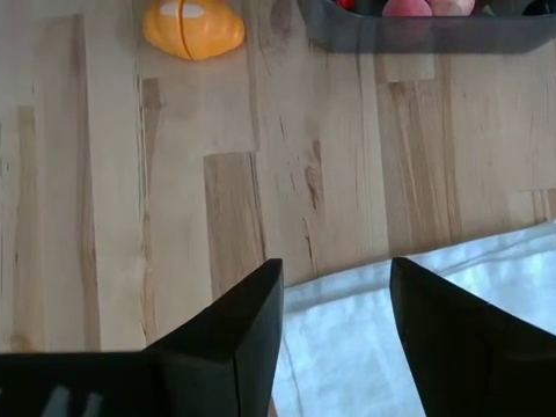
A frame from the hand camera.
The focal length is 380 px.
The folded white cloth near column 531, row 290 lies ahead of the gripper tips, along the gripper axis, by 12.3 cm.
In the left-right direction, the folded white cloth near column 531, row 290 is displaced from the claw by 14.1 cm to the right.
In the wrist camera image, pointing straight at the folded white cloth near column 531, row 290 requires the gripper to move down.
